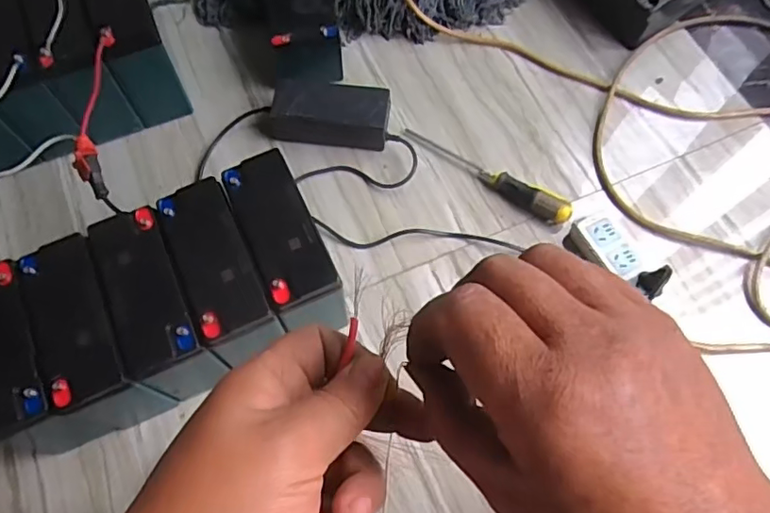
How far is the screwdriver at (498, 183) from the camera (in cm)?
79.1
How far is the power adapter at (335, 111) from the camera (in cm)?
82.4
